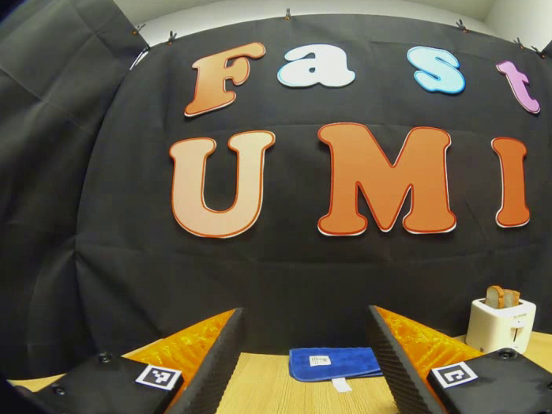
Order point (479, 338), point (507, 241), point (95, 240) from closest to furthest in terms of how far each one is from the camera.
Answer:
1. point (479, 338)
2. point (507, 241)
3. point (95, 240)

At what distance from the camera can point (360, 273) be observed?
0.56 metres

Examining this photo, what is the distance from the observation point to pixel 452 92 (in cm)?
55.6

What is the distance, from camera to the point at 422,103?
1.879 feet

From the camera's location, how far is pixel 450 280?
1.681ft

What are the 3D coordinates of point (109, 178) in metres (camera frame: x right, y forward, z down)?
(-0.519, 0.655, -0.097)

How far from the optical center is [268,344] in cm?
59.7

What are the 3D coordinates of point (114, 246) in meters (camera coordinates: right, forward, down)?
(-0.482, 0.629, 0.131)

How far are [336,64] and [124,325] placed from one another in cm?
114.1

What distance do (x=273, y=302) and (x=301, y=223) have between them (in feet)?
0.79

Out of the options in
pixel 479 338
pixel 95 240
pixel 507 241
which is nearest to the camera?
pixel 479 338

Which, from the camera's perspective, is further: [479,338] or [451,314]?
[451,314]

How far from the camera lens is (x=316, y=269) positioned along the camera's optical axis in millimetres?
585

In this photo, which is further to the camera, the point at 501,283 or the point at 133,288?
the point at 133,288

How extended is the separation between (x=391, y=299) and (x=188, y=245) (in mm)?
546

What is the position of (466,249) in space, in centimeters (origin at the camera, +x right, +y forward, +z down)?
(48.6, 50.9, 12.9)

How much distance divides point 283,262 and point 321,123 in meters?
0.42

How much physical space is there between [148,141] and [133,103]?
209 millimetres

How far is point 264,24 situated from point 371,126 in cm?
66.0

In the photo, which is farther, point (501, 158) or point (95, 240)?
point (95, 240)

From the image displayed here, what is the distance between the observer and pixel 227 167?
665mm

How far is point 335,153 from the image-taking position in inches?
23.73

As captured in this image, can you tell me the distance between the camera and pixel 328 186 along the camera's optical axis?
23.67 inches
